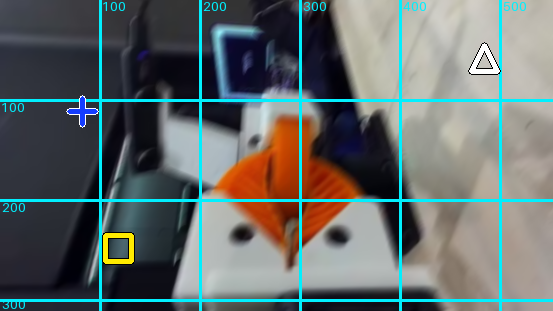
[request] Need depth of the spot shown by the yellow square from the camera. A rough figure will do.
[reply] 3.1 m
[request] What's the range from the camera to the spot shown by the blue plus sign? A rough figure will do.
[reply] 2.8 m
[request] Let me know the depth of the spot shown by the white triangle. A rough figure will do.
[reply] 0.3 m
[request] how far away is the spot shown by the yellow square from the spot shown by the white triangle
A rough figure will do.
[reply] 3.5 m
